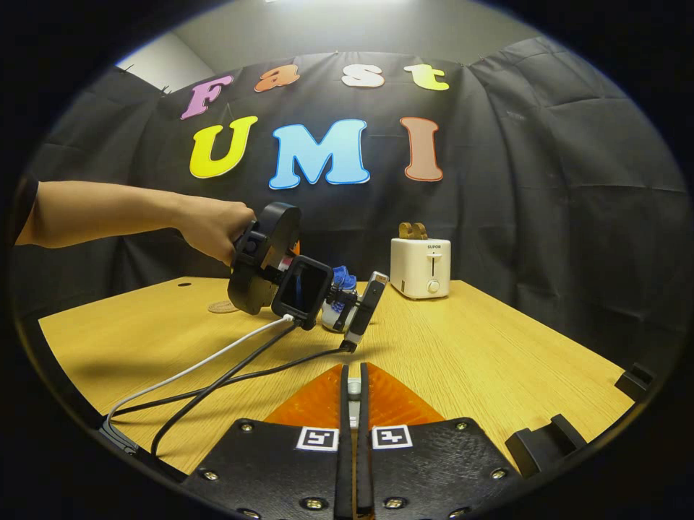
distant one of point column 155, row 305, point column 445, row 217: point column 445, row 217
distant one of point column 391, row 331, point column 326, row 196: point column 326, row 196
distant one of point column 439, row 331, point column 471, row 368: point column 439, row 331
